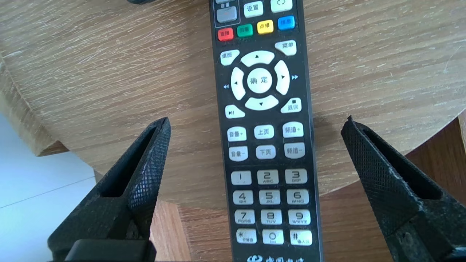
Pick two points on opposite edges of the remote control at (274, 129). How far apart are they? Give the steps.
Physical size ~ 4.8 cm
Edge pixels: (221, 134), (313, 126)
Apparent size = sqrt((313 - 221)**2 + (134 - 126)**2) = 92 px
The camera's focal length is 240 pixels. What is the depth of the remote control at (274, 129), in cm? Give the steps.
Distance from the camera = focal length * physical size / apparent size = 240 * 4.8 / 92 = 12.5 cm
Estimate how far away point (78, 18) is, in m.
0.177
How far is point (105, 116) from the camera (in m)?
0.180
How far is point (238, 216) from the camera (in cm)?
13.1
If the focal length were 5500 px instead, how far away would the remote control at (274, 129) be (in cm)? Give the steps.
Distance from the camera = focal length * physical size / apparent size = 5500 * 4.8 / 92 = 287.0 cm
